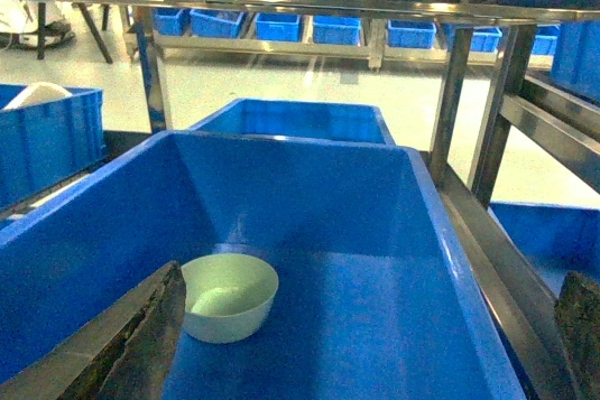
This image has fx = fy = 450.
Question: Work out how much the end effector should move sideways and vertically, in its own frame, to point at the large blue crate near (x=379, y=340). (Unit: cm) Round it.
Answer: 4 centimeters right, 33 centimeters down

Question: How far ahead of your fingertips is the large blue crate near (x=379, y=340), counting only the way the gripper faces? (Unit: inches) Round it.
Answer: about 10 inches

